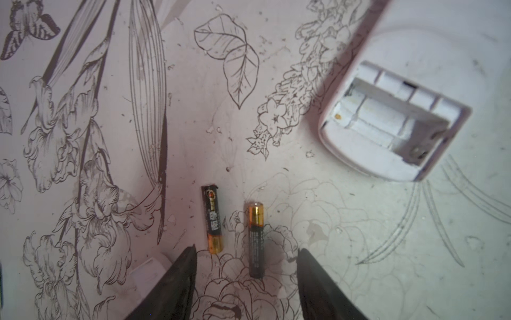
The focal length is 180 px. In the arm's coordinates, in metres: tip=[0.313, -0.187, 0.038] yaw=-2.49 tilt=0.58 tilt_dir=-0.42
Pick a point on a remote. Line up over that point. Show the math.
Remote: at (348, 149)
Spot straight below the gripper: (254, 242)
Gap right in the picture ≈ 0.053 m
Gap up in the picture ≈ 0.054 m
Picture right, in the arm's axes = (cos(yaw), sin(yaw)) = (cos(-2.49), sin(-2.49)) = (-0.795, -0.606)
Picture up, in the arm's axes = (-sin(yaw), cos(yaw)) = (0.606, -0.795)
Move = gap right × picture right + gap up × picture up = 0.053 × (-0.795, -0.606) + 0.054 × (0.606, -0.795) = (-0.009, -0.075) m
New position = tip + move = (0.313, -0.187) + (-0.009, -0.075) = (0.304, -0.262) m
Length of the move = √((-0.009)² + (-0.075)²) = 0.076 m
Lined up before moving (within 0.02 m)? 0.076 ≥ 0.02, so no
